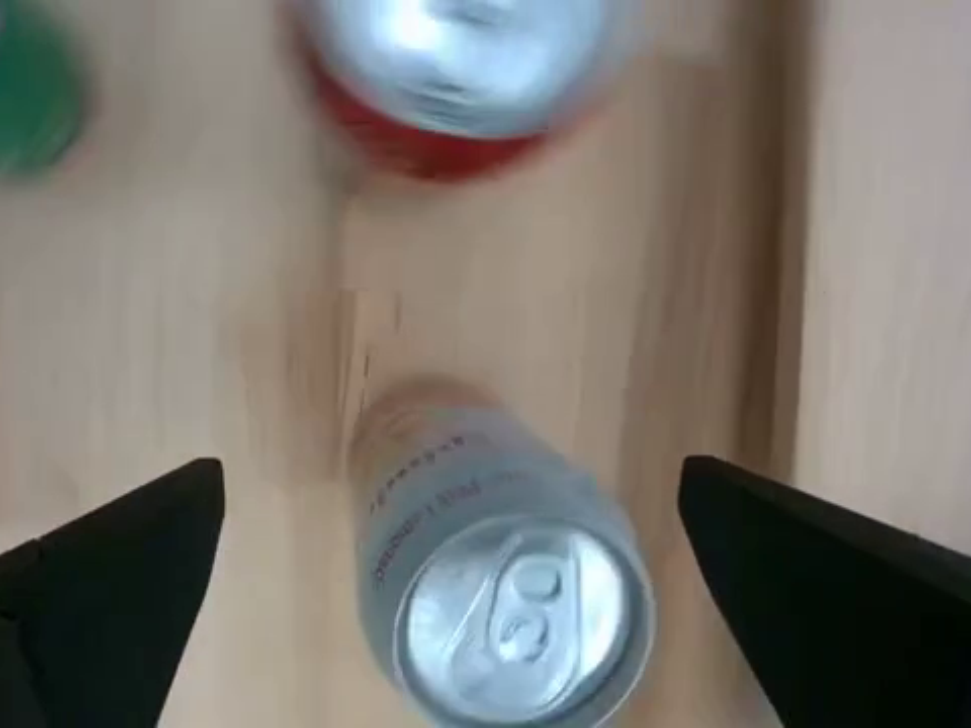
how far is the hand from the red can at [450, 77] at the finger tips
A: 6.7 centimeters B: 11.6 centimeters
A: 6.7 centimeters

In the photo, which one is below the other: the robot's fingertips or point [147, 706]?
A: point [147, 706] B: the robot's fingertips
A: point [147, 706]

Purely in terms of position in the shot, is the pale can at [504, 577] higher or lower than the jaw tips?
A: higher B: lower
B: lower

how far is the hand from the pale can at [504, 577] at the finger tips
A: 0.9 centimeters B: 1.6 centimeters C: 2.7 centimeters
C: 2.7 centimeters

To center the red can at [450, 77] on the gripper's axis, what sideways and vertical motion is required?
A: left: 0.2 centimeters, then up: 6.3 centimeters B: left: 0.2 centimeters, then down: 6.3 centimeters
A: left: 0.2 centimeters, then up: 6.3 centimeters

